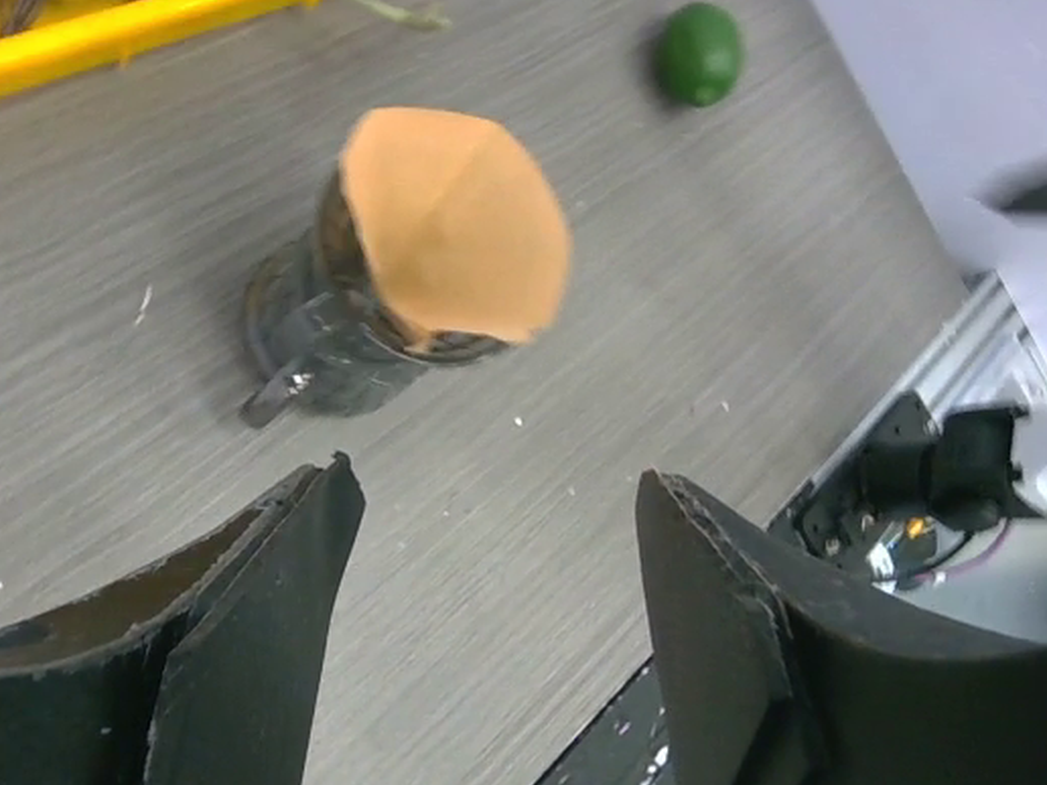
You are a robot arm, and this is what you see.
<question>16 centimeters wide hole, the green fruit @ <701, 45> pass or not</question>
<answer>yes</answer>
<question>Looking at this photo, what's the depth of the green fruit @ <701, 45> in centimeters? Reply in plain English.</question>
<answer>About 60.3 centimeters from the camera.</answer>
